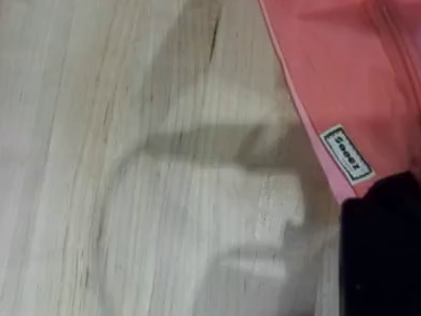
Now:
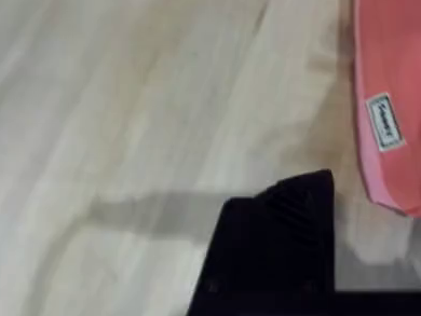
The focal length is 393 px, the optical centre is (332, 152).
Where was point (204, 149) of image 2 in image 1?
[183, 203]
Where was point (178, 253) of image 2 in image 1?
[179, 315]
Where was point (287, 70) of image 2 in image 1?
[256, 96]
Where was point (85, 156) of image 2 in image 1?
[66, 235]
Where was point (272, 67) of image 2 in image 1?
[239, 96]
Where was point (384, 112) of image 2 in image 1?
moved
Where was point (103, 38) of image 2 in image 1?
[52, 103]
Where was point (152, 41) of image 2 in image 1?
[104, 95]
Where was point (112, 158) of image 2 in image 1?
[93, 231]
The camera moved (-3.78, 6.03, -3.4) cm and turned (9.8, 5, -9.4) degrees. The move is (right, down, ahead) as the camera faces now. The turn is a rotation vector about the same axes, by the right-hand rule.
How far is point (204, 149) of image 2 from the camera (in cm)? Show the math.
Match in image 1: (183, 203)
Lens distortion: small
Without the rotation = (183, 203) rotated by (-9.8, -5, 9.4) degrees = (124, 246)
Shift in y = 246 - 149 = 97 px
Pixels from centre = 246 - 152 = 94 px
Depth = (focal length * move down - pixels from centre * move ahead) / shift = (393 * 6.03 - 94 * (-3.4)) / 97 = (2369.79 - (-319.6)) / 97 = 2689.39 / 97 = 27.7 cm
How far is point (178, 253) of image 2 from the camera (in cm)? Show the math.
Match in image 1: (179, 315)
Lens distortion: small
Without the rotation = (179, 315) rotated by (-9.8, -5, 9.4) degrees = (88, 375)
Shift in y = 375 - 253 = 122 px
Pixels from centre = 375 - 152 = 223 px
Depth = (focal length * move down - pixels from centre * move ahead) / shift = (393 * 6.03 - 223 * (-3.4)) / 122 = (2369.79 - (-758.2)) / 122 = 3127.99 / 122 = 25.6 cm
